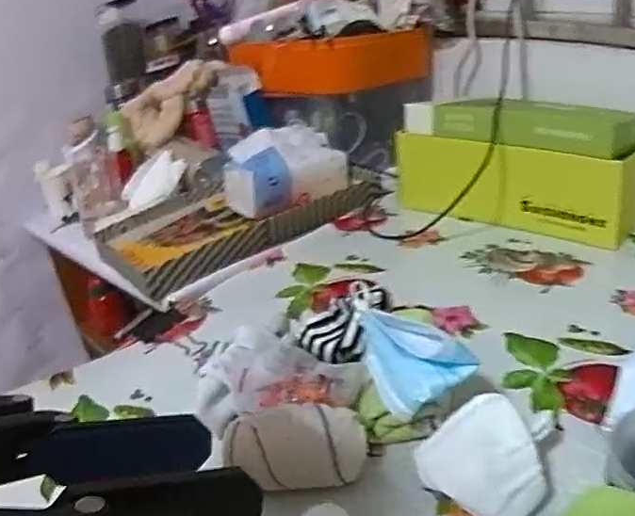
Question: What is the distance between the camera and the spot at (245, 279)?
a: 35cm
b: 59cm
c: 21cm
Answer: b: 59cm

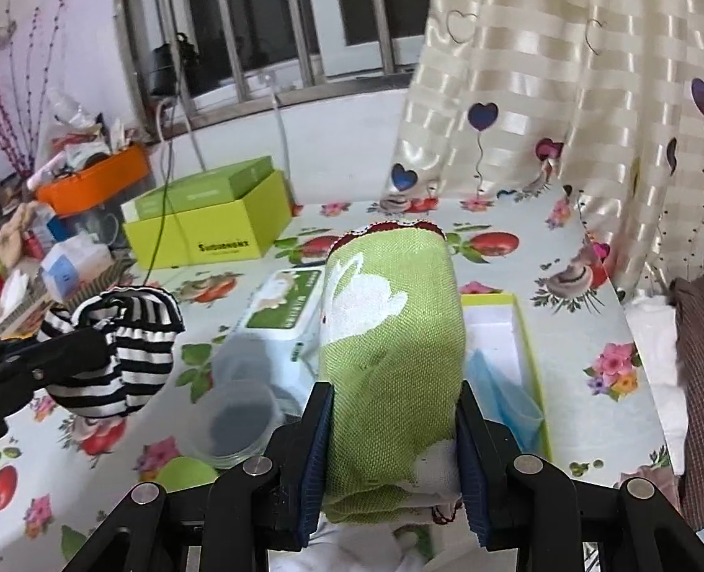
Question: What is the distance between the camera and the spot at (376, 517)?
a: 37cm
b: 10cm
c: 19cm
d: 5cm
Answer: b: 10cm

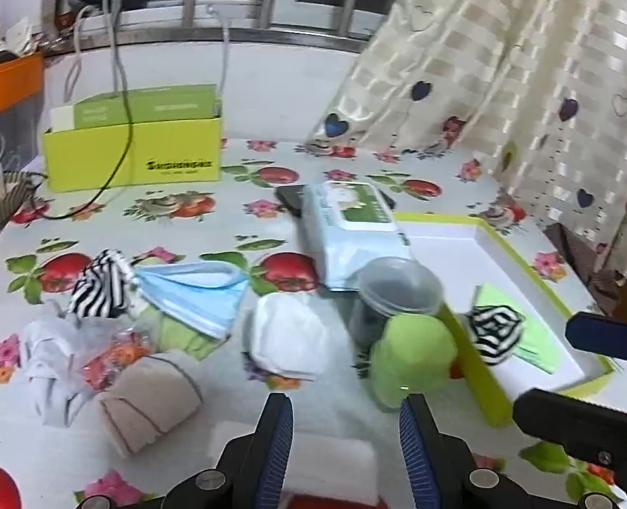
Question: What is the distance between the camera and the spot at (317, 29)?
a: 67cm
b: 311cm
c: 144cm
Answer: a: 67cm

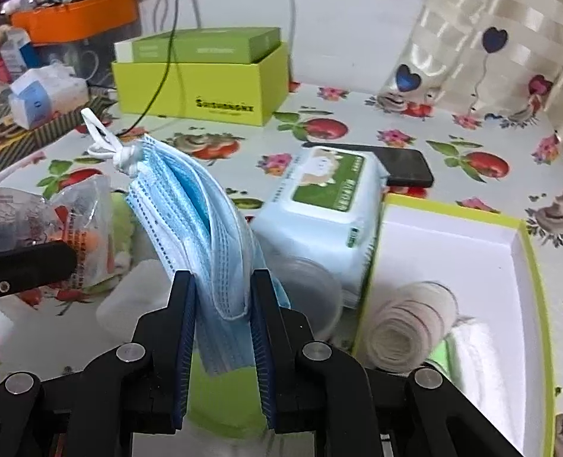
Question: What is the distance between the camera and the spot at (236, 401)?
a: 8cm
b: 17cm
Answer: b: 17cm

